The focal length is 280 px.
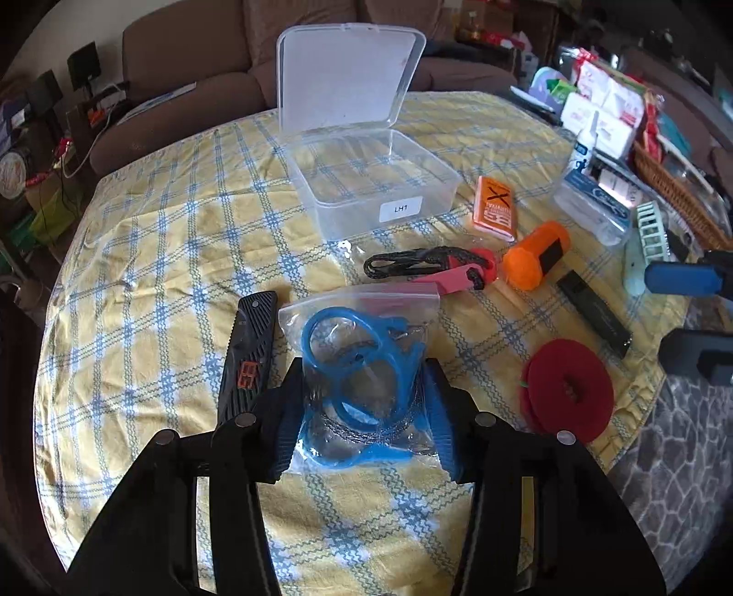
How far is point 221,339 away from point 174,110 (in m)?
0.865

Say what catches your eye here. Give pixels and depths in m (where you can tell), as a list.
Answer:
- clear zip bag [362,362]
- orange packet [495,209]: 0.188 m
- black bar [596,312]: 0.138 m
- clear plastic box [376,184]
- red disc [568,390]: 0.104 m
- orange cylinder [536,257]: 0.138 m

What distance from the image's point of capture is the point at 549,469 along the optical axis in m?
0.054

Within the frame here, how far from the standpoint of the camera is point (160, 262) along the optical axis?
0.161 metres

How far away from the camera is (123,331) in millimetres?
130

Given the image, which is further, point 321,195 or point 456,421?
point 321,195

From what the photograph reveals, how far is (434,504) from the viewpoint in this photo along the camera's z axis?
0.087m

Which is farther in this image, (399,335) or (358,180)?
(358,180)

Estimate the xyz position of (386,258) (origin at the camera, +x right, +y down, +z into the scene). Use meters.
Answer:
(0.012, -0.021, 0.151)

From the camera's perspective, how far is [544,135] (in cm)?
34.9

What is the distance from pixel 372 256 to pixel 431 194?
2.37 inches

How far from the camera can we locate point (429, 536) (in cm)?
7.8

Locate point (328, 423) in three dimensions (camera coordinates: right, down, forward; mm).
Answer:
(-14, 50, 103)

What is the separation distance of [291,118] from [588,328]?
25.5 centimetres

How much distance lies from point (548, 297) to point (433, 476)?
124mm

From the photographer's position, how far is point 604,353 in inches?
4.90

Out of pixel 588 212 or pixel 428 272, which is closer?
pixel 428 272

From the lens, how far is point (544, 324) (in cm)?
13.7
